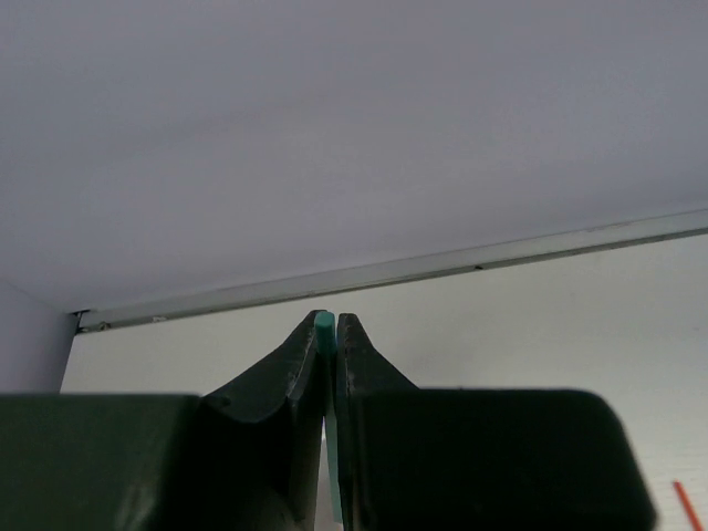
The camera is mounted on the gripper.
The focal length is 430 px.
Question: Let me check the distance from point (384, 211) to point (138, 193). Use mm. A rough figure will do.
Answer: Approximately 220mm.

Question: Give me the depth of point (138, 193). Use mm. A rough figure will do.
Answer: It's 373mm away.

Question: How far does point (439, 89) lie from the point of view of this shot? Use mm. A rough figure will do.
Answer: Roughly 298mm from the viewpoint.

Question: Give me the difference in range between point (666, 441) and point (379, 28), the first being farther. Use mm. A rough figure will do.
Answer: The gap is 82mm.

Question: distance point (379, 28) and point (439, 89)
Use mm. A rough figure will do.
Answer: ~62mm

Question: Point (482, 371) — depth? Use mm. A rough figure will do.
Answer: Around 401mm.

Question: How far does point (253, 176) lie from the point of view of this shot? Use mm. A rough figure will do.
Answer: I'd estimate 364mm.

